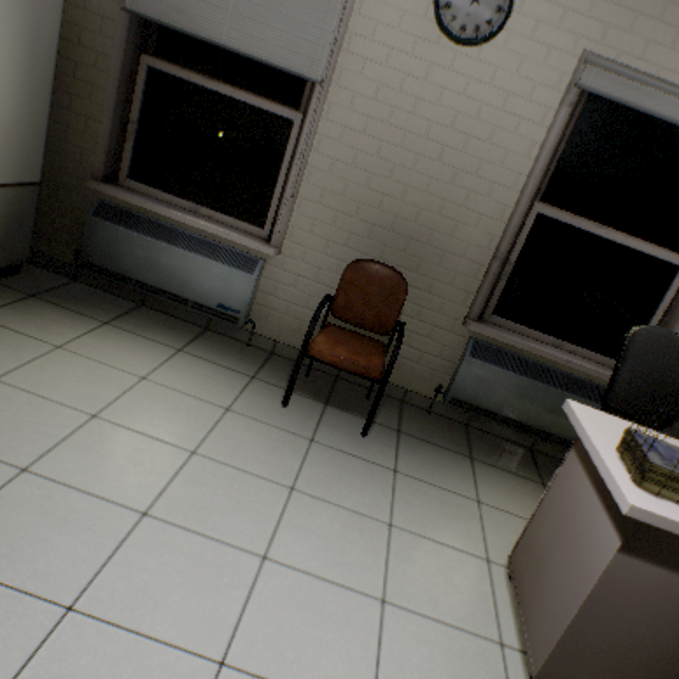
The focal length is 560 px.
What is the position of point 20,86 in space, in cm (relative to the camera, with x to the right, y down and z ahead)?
(-179, -141, 327)

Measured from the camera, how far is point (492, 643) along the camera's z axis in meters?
2.14

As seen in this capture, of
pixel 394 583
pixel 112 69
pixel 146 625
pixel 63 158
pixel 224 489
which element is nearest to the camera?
pixel 146 625

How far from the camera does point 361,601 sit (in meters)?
2.13

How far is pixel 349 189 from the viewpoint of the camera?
368cm

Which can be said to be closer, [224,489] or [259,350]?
[224,489]

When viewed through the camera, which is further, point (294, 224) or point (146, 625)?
point (294, 224)

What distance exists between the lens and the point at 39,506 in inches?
81.4

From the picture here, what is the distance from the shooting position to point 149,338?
3.65 meters

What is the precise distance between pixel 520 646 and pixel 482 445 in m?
1.72

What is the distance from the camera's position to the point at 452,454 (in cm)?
353

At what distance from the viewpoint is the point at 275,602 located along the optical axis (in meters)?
1.99

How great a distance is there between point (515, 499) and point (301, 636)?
1.80m

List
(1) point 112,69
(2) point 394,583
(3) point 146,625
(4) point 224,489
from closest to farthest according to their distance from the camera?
(3) point 146,625, (2) point 394,583, (4) point 224,489, (1) point 112,69

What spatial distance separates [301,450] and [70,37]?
297 cm

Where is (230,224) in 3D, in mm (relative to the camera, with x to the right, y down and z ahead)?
(-755, -785, 3970)

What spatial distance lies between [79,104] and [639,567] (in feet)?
13.2

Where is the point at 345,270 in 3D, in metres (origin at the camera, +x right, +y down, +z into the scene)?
(0.04, -0.43, 3.59)

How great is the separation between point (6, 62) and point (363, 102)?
196 cm

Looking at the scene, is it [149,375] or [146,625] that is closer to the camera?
[146,625]

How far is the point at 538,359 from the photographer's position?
3825 millimetres

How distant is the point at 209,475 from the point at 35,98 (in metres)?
2.51

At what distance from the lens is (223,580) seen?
79.2 inches
